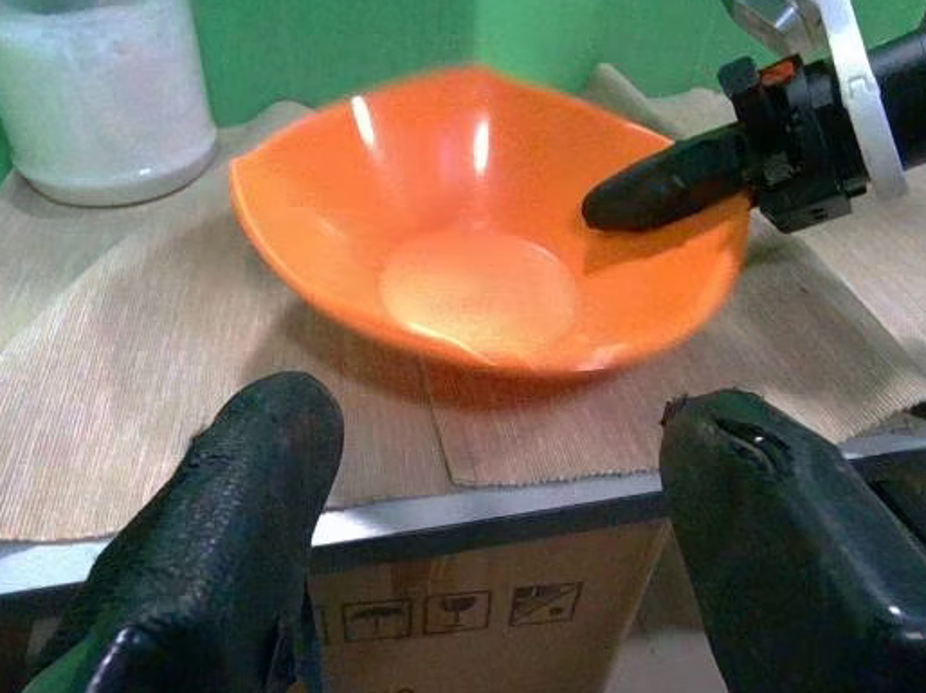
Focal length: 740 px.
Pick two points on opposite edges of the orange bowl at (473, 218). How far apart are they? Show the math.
Physical span ≈ 19.1 cm
Edge pixels: (254, 150), (724, 296)
Span in pixels = √((724 − 254)² + (296 − 150)²) = 492 px
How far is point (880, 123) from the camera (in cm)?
23.9
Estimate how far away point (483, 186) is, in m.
0.359
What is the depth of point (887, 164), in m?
0.241
